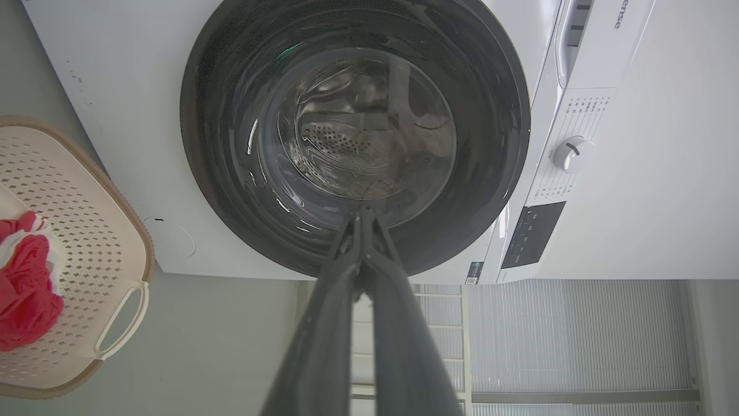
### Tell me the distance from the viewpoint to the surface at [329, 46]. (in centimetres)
approximately 37.3cm

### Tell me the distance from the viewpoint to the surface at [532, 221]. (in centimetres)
approximately 51.7cm

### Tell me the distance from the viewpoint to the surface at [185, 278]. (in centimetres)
approximately 76.2cm

